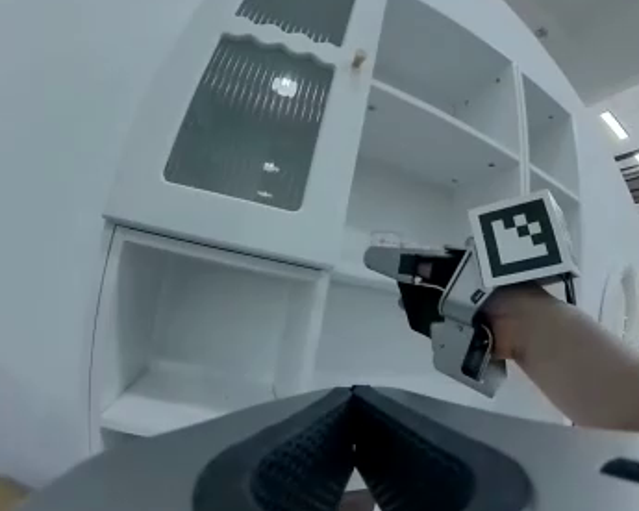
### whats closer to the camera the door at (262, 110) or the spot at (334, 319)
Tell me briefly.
Should be the door at (262, 110).

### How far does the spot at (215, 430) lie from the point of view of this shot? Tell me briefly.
7.5 centimetres.

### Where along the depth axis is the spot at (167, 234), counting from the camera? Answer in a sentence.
It's about 32.0 centimetres away.

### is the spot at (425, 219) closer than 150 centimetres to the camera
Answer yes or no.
yes

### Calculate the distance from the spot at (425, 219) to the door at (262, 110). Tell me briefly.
Estimated: 50.5 centimetres.

